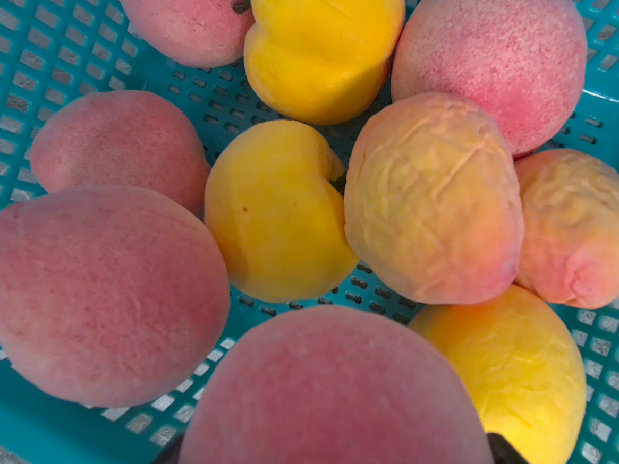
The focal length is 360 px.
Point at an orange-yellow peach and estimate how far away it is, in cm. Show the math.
Position in the image: (433, 190)
Opposite edges: (345, 198), (519, 198)
Apparent span = 519 - 345 = 174 px
Real span ≈ 5.9 cm
Distance = focal length · real span / apparent span = 360 · 5.9 / 174 = 12.2 cm
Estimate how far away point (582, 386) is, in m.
0.131
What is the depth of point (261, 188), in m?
0.143
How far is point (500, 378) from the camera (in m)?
0.124
